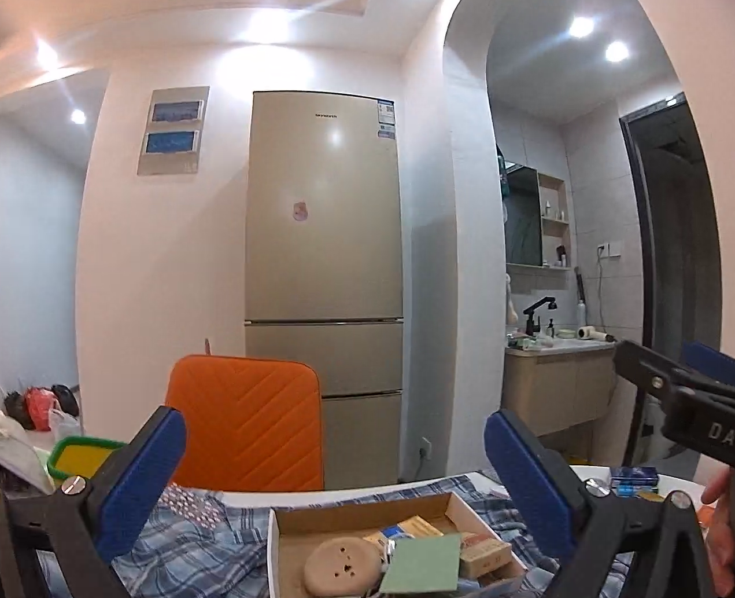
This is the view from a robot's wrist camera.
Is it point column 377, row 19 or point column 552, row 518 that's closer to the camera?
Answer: Point column 552, row 518
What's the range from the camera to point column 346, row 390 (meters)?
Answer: 1.14 metres
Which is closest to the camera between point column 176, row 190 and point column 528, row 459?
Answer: Point column 528, row 459
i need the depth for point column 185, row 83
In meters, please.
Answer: 1.45 metres
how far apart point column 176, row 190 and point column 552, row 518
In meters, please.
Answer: 1.77 metres
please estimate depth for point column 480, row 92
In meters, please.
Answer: 1.40 metres
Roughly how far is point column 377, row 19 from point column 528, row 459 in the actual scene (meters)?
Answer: 2.02 metres
